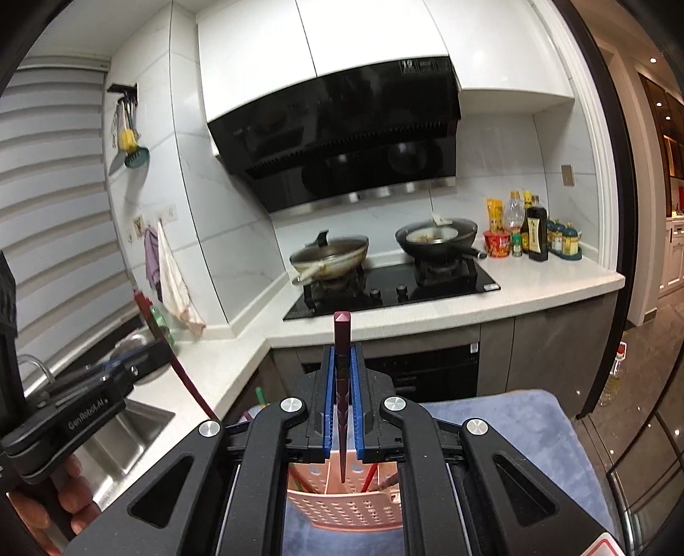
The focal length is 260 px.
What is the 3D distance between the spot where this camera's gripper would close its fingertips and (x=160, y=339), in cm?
13.9

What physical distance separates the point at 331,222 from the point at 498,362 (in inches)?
37.97

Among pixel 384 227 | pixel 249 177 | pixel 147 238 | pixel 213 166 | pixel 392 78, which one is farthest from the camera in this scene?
pixel 384 227

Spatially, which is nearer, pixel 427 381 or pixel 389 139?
pixel 427 381

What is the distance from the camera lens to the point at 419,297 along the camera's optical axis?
852mm

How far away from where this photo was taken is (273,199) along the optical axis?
115.3 centimetres

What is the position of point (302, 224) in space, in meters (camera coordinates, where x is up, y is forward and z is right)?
(0.318, 1.299, -0.208)

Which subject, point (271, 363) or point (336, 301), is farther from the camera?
point (336, 301)

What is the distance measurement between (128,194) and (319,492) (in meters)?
1.15

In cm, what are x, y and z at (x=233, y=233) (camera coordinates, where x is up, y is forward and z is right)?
(21.3, 97.1, -43.7)

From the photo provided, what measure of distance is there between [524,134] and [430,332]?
1125 mm

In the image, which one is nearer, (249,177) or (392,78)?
(392,78)

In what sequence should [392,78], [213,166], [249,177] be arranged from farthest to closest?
1. [249,177]
2. [213,166]
3. [392,78]

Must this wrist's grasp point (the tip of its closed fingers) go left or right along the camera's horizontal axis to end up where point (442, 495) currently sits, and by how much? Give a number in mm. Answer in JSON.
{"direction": "right", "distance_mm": 20}

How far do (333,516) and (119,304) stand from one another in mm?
1110

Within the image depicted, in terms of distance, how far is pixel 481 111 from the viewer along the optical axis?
891 mm

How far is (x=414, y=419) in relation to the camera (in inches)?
2.67

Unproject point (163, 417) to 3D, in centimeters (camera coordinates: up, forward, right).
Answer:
(-33.7, 51.0, -46.8)

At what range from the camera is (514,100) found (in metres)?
0.69

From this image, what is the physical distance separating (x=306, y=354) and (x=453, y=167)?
0.96 m

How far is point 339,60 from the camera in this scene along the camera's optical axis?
0.65m

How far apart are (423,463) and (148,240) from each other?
1059mm

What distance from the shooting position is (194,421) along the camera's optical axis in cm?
49.1

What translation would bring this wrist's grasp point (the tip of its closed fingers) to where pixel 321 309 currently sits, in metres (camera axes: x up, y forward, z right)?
(-0.043, 0.821, -0.080)

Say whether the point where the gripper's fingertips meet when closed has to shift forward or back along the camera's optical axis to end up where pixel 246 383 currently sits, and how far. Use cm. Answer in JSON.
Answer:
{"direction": "forward", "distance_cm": 55.3}

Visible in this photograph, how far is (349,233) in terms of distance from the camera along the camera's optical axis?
1.28 metres

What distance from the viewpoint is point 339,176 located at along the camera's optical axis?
106.6 cm
